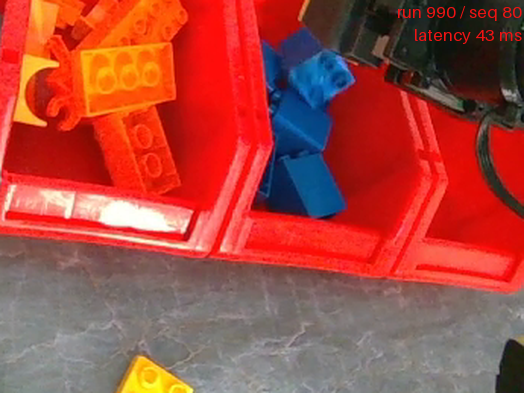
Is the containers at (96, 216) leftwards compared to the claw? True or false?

True.

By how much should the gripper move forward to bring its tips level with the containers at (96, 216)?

About 16.6 cm, forward only.

